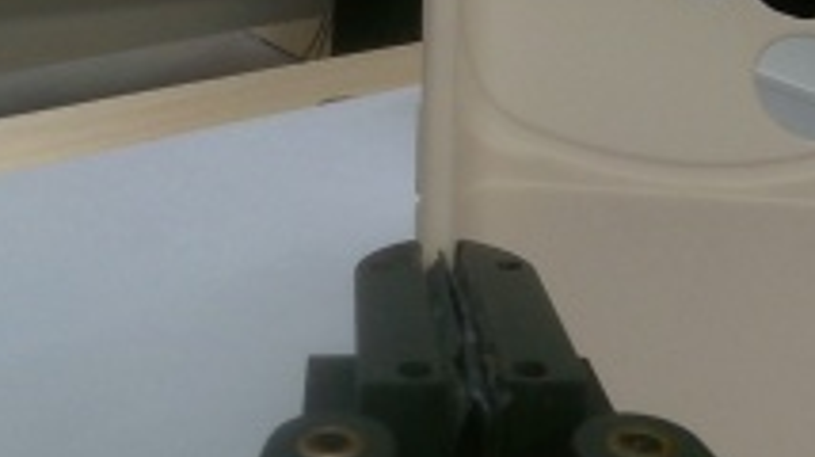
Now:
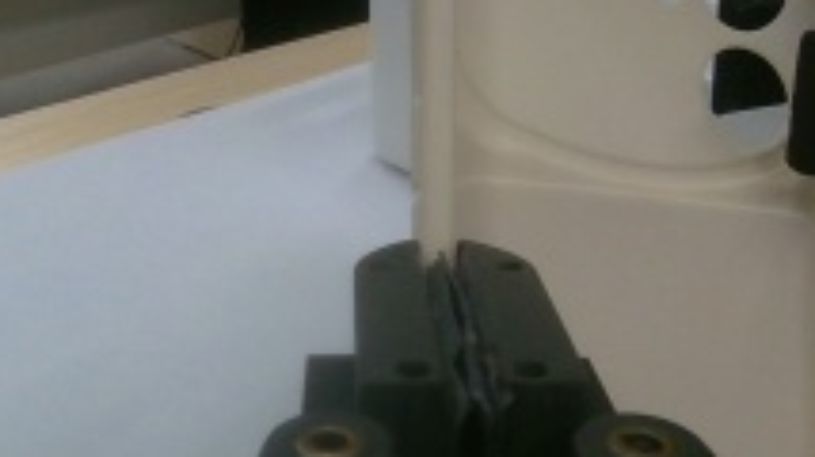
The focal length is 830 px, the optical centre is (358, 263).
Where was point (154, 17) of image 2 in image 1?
[243, 9]
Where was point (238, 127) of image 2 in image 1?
[382, 114]
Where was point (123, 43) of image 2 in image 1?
[212, 33]
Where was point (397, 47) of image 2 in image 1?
hidden
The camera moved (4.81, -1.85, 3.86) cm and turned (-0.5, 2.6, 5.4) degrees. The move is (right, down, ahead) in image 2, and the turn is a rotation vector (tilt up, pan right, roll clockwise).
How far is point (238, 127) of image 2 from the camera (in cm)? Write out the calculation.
Match in image 1: (382, 114)
Lens distortion: small
With the camera's turn undone = (382, 114) rotated by (0.5, -2.6, -5.4) degrees = (330, 107)
Shift in x = 330 - 238 = 92 px
Pixels from centre = 330 - 358 = -28 px
Depth = (focal length * move right - pixels from centre * move ahead) / shift = (830 * 4.81 - (-28) * 3.86) / 92 = (3992.3 - (-108.08)) / 92 = 4100.38 / 92 = 44.6 cm
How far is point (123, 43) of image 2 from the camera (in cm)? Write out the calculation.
Match in image 1: (212, 33)
Lens distortion: small
With the camera's turn undone = (212, 33) rotated by (0.5, -2.6, -5.4) degrees = (151, 40)
Shift in x = 151 - 123 = 28 px
Pixels from centre = 151 - 358 = -207 px
Depth = (focal length * move right - pixels from centre * move ahead) / shift = (830 * 4.81 - (-207) * 3.86) / 28 = (3992.3 - (-799.02)) / 28 = 4791.32 / 28 = 171.1 cm
